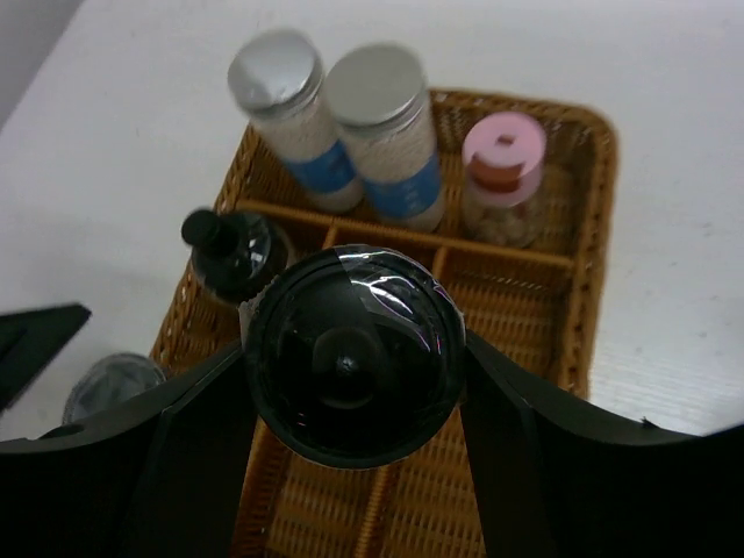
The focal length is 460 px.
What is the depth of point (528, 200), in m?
0.292
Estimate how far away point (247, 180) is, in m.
0.384
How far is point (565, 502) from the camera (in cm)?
6.4
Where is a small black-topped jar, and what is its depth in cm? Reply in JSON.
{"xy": [241, 250], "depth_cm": 27.6}
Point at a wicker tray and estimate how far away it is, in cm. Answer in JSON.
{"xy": [530, 301], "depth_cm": 34.4}
